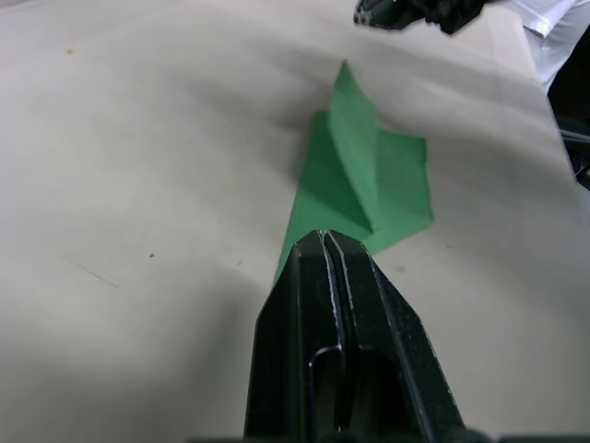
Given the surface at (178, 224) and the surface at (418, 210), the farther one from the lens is the surface at (418, 210).
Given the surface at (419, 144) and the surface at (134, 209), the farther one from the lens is the surface at (419, 144).
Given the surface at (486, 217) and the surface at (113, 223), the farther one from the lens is the surface at (486, 217).
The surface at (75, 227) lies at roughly fourteen centimetres from the camera.
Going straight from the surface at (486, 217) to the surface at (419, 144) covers seven centimetres.
